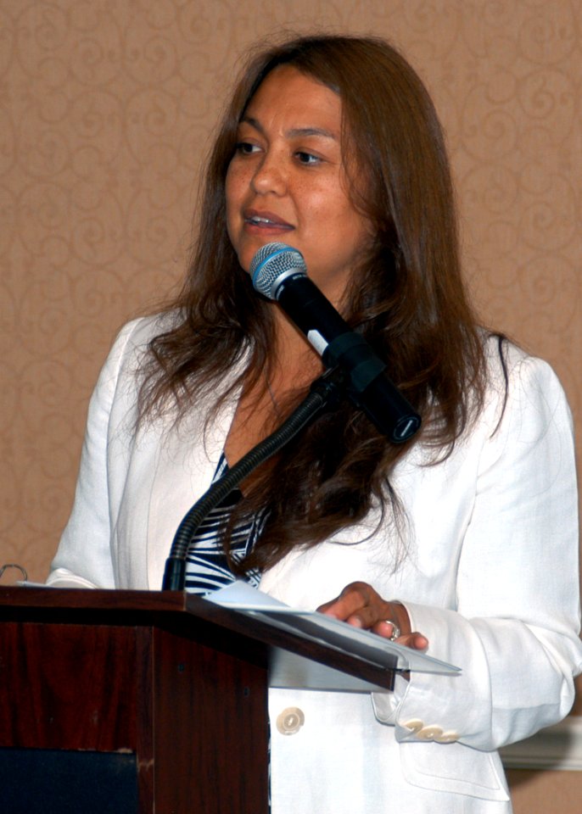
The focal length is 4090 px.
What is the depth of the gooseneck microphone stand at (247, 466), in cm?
348.6
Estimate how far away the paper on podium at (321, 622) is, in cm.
336.1
